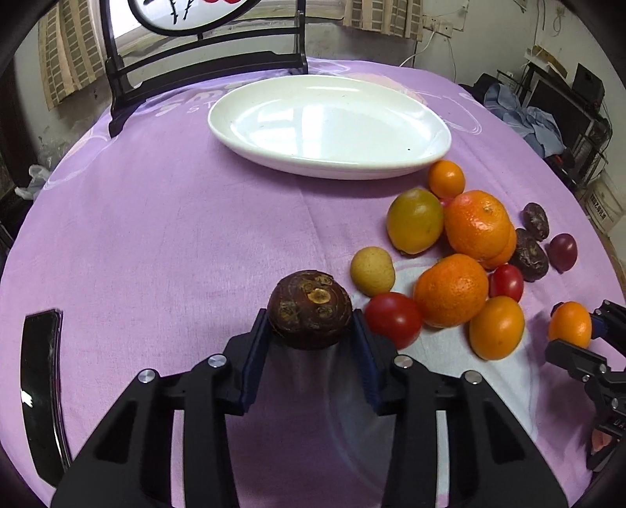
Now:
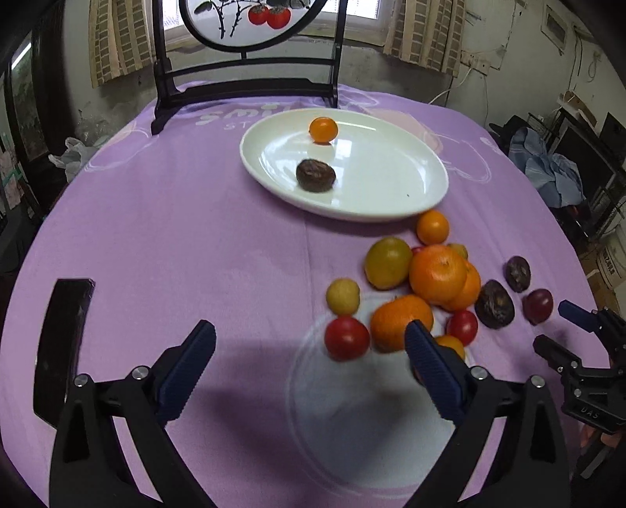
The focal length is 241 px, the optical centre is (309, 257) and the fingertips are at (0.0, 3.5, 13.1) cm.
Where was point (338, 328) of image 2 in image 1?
[381, 308]
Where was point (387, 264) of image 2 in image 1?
[420, 221]
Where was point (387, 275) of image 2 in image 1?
[421, 235]
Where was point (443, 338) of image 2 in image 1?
[496, 300]
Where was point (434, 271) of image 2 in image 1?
[480, 220]
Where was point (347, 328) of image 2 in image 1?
[393, 307]
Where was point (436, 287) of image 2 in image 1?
[485, 239]
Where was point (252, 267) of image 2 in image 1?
[246, 255]
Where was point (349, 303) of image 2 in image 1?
[384, 275]
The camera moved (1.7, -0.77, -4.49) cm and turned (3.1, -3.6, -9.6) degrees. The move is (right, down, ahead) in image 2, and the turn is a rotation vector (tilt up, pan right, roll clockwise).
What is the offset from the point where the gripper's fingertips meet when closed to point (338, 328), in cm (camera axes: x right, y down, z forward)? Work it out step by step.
Match in image 1: (381, 308)
Lens distortion: small
Without the rotation = (381, 308) rotated by (-3.1, 3.6, 9.6) degrees = (388, 336)
Parallax in x = 388 - 338 = 50 px
Pixels from centre = 388 - 309 = 79 px
Depth = (focal length * move right - pixels from centre * move ahead) / parallax = (241 * 1.7 - 79 * (-4.49)) / 50 = (409.7 - (-354.71)) / 50 = 764.41 / 50 = 15.3 cm
Right of the camera = (x - centre x) * depth / focal length = (338 - 309) * 15.3 / 241 = 1.8 cm
Down from the camera = (y - centre y) * depth / focal length = (328 - 257) * 15.3 / 241 = 4.5 cm
Offset = (right, down, depth) - fingertips = (1.8, 4.5, 15.3) - (0.0, 3.5, 13.1) = (1.8, 1.0, 2.2) cm
Would the fingertips close on that exact spot? no
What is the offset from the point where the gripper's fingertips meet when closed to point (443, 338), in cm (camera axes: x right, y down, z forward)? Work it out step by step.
Match in image 1: (496, 300)
Lens distortion: too large to triangulate
Depth by eye ~ 14.0 cm
Right of the camera ~ 9.2 cm
Down from the camera ~ 5.6 cm
Offset = (right, down, depth) - fingertips = (9.2, 5.6, 14.0) - (0.0, 3.5, 13.1) = (9.2, 2.1, 0.9) cm
Would the fingertips close on that exact spot? no
